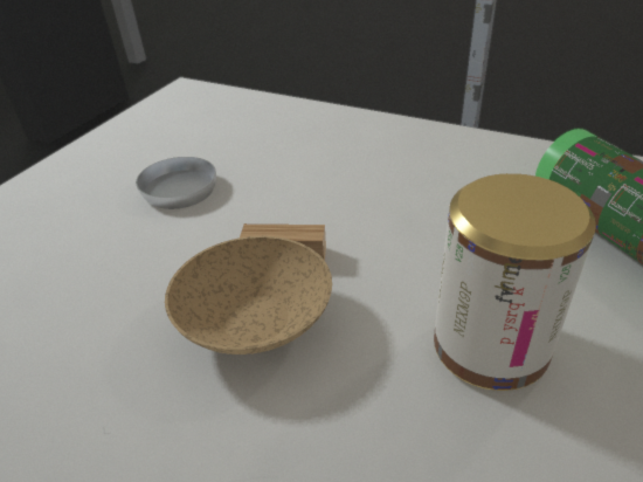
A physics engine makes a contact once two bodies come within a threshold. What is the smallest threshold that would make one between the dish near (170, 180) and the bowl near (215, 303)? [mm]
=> 104
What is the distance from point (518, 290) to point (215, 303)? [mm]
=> 207
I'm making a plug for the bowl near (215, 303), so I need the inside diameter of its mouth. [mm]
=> 103
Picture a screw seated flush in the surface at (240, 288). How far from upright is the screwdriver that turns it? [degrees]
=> 34
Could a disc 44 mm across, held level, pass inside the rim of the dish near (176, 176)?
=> Yes
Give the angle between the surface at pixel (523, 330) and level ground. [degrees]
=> 90
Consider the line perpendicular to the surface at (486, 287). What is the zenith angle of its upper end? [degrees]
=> 90
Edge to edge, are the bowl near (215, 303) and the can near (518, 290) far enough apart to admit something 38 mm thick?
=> Yes
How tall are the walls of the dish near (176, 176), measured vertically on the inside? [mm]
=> 12
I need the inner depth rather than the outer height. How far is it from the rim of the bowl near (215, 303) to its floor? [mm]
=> 30
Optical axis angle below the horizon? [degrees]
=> 38
